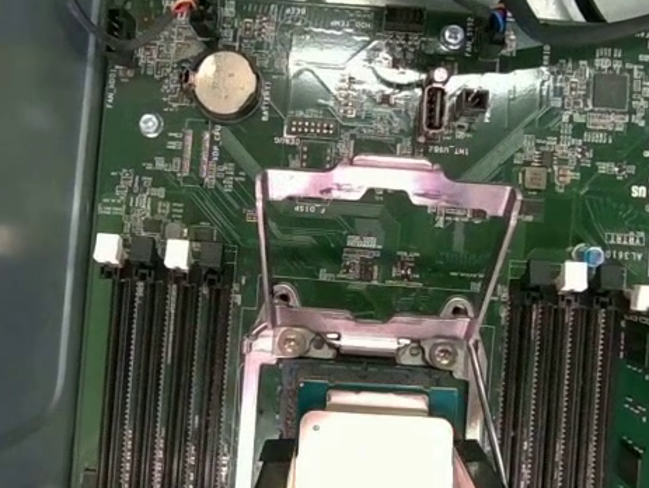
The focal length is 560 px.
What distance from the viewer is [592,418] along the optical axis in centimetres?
17.0

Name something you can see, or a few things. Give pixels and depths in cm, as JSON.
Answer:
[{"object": "cpu", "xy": [370, 474], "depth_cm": 15.0}]

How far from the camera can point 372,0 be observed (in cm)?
18.8

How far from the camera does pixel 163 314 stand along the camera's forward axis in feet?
0.574

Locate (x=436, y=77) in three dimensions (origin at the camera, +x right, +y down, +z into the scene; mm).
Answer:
(33, -50, 164)

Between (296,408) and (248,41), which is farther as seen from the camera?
(248,41)

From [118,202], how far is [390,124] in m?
0.090

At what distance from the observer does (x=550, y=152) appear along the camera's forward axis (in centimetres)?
17.4

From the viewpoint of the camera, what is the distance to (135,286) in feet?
0.571

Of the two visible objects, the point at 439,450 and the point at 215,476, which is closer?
the point at 439,450

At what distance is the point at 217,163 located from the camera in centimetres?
17.8

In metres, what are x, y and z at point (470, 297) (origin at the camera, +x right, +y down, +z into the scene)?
(0.046, 0.017, 0.174)

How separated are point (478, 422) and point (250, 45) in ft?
0.459

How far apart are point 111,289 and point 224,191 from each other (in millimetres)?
47

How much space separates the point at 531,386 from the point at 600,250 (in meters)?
0.047

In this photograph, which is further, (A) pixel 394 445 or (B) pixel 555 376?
(B) pixel 555 376

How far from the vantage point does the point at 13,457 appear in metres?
0.153

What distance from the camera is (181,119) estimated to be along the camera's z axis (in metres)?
0.178
